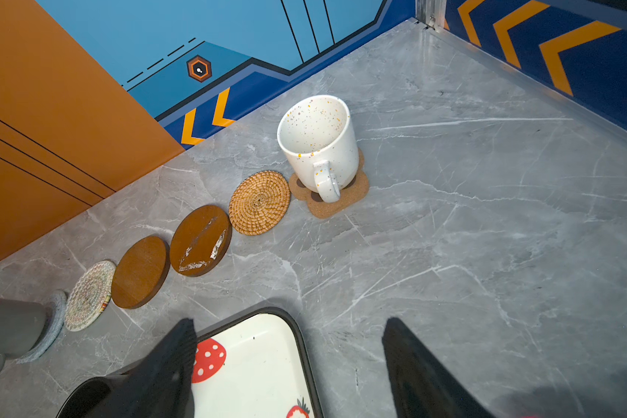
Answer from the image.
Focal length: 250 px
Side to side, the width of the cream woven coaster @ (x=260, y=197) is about 105 mm.
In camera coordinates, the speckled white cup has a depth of 356 mm.
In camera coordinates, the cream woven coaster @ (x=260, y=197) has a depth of 397 mm.
